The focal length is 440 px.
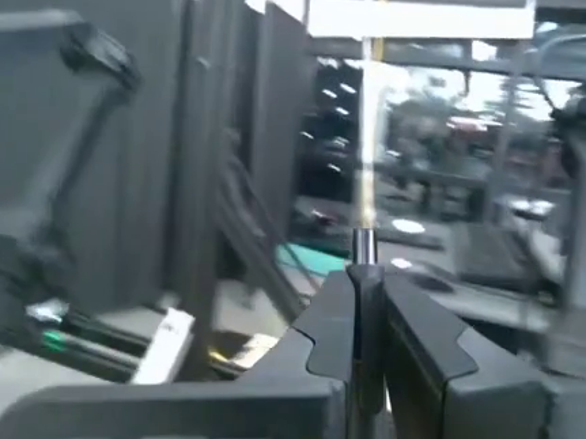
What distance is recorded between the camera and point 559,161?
421 millimetres

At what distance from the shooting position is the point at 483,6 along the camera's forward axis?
9.988 feet

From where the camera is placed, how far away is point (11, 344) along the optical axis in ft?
1.841

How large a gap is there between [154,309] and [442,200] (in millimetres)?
2293

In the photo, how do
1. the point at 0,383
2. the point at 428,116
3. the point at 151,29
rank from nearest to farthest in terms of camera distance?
the point at 0,383
the point at 151,29
the point at 428,116

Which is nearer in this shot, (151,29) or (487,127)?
(151,29)

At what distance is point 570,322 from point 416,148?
3294 mm

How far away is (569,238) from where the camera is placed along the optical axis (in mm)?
385

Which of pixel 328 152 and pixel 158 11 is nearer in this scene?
pixel 158 11

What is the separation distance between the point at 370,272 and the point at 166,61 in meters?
2.362

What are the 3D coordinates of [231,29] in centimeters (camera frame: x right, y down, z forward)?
(-5.5, -17.3, 40.3)

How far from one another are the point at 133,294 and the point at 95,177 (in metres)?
0.630

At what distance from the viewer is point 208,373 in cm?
47.5

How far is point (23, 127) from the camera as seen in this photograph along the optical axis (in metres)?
1.934

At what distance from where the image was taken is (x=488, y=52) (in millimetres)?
3127

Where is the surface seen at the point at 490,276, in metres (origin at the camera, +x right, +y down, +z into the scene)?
(0.352, 0.102, 0.761)

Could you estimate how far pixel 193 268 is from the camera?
1.466 ft

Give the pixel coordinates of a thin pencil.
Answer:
(365, 171)
